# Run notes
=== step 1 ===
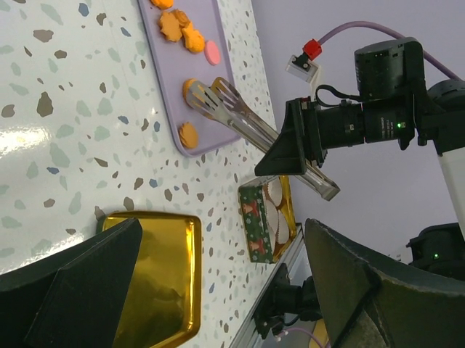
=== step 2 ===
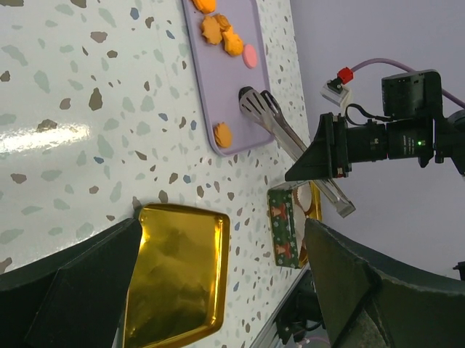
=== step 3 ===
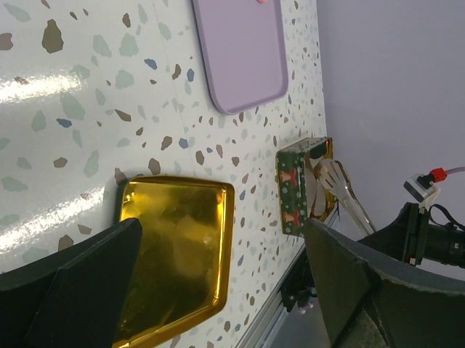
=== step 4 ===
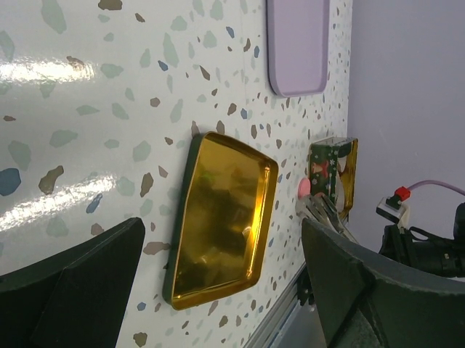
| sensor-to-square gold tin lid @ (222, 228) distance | 0.33 m. |
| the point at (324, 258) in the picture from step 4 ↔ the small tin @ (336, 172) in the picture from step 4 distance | 0.44 m. |
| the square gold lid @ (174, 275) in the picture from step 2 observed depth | 0.37 m. |
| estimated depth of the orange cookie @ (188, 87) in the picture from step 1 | 0.45 m. |
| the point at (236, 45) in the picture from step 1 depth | 0.65 m. |
